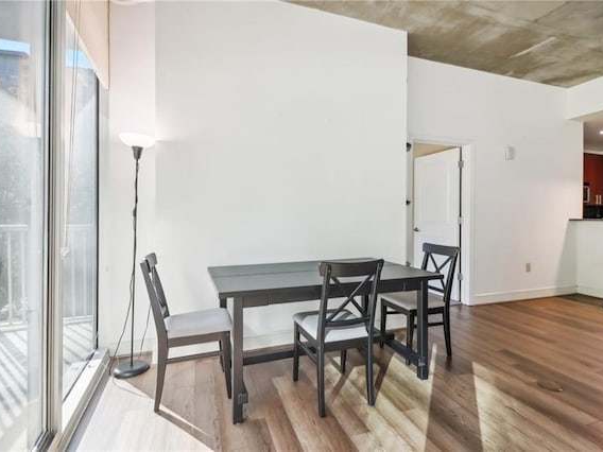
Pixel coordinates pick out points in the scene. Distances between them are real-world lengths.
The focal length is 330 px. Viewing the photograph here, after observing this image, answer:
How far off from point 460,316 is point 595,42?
133 inches

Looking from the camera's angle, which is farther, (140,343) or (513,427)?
(140,343)

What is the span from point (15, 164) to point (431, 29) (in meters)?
3.65

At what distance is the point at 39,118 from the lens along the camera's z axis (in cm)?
152

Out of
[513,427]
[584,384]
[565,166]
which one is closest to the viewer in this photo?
[513,427]

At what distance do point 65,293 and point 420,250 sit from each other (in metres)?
4.32

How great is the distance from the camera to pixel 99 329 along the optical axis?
2721 mm

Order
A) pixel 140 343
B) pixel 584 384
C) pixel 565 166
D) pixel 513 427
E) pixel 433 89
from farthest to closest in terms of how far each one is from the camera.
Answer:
pixel 565 166 > pixel 433 89 > pixel 140 343 > pixel 584 384 > pixel 513 427

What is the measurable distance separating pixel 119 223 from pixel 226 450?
6.34ft

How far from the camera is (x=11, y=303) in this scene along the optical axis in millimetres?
1336

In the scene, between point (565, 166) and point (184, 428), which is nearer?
point (184, 428)

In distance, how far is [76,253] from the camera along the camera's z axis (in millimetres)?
2319

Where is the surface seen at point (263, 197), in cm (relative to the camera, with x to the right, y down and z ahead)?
(-34, -25, 295)

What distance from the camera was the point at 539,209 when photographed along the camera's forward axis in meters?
4.66

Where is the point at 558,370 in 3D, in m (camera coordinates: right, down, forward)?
(1.98, 1.11, 2.49)

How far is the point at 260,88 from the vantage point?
293cm

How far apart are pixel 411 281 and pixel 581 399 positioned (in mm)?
1278

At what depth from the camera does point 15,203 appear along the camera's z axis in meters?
1.36

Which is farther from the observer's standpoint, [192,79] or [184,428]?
[192,79]

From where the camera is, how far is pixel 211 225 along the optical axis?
2803 millimetres

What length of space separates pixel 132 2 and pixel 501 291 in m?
5.21

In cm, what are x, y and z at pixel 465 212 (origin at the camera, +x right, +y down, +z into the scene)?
(216, -18, 429)

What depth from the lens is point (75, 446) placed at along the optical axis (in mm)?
1722
